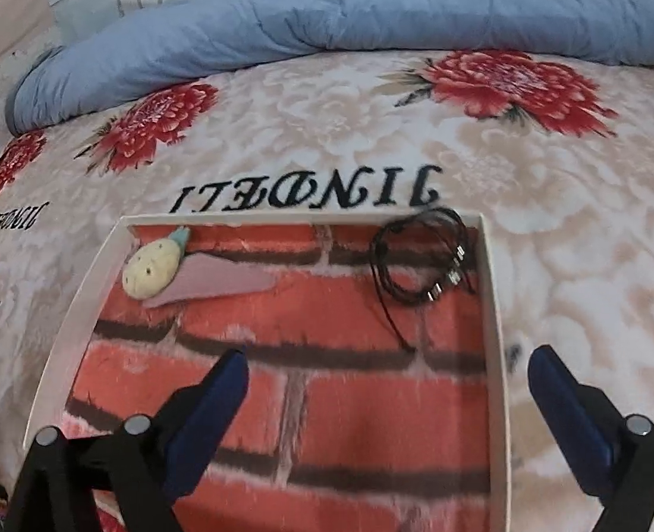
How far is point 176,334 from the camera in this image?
26.8cm

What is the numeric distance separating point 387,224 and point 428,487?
7.15 inches

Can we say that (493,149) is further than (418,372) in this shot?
Yes

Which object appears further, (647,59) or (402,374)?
(647,59)

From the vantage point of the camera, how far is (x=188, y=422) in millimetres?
81

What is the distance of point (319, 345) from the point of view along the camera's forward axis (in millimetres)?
241

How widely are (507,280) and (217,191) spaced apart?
0.29 meters

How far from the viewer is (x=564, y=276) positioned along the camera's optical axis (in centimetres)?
22.5

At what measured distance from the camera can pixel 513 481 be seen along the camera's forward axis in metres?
0.16

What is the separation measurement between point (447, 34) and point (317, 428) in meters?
0.57

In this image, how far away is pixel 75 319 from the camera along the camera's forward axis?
0.27 metres

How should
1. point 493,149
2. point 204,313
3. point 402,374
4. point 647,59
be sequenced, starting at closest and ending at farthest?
point 402,374 → point 204,313 → point 493,149 → point 647,59

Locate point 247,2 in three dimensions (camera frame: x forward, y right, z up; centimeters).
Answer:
(52.6, -16.5, 46.5)

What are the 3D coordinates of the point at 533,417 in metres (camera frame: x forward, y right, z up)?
(0.180, 0.118, -0.093)

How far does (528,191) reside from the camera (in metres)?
0.28

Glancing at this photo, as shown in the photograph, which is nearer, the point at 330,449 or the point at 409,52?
the point at 330,449

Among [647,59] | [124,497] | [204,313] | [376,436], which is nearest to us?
[124,497]

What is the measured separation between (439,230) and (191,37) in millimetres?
609

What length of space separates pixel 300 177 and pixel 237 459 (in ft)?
0.83

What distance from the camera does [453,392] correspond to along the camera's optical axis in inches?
8.00

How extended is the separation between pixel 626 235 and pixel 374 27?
0.48m

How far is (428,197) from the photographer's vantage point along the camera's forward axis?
0.31 meters

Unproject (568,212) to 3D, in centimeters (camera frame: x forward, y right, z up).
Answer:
(25.2, 19.7, 4.3)
